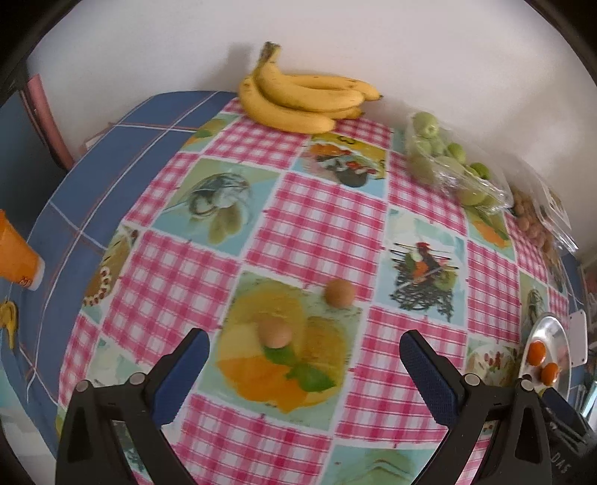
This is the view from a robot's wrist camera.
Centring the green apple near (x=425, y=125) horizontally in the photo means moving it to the left.
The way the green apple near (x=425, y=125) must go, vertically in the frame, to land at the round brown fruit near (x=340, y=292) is down.
